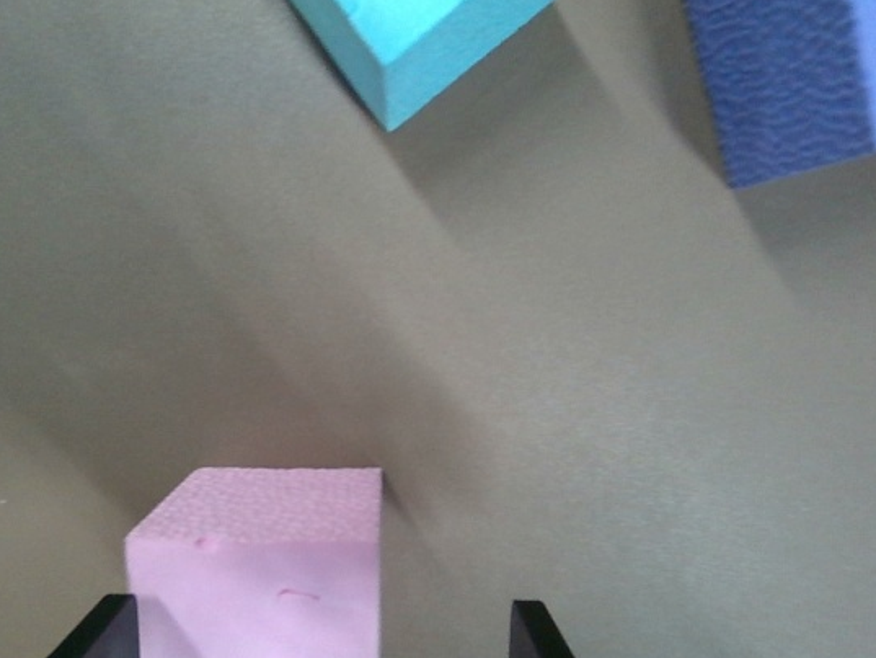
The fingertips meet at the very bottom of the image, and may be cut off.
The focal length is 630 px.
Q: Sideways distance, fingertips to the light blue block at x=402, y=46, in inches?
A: 0.7 inches to the right
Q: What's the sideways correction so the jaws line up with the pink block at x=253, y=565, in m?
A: 0.015 meters to the left
